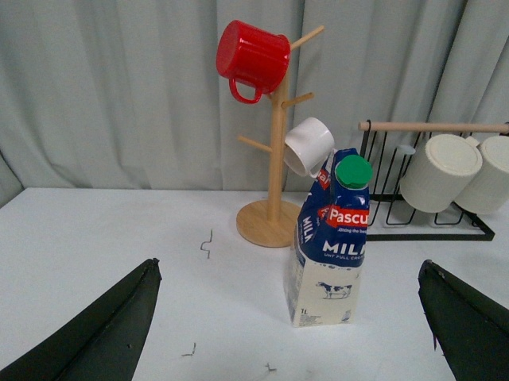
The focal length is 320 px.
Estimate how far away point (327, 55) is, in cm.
46.9
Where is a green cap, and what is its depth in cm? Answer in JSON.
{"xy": [354, 172], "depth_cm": 27.9}
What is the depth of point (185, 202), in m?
0.607
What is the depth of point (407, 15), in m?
0.455
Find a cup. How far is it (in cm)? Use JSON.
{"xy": [253, 55], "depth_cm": 35.9}
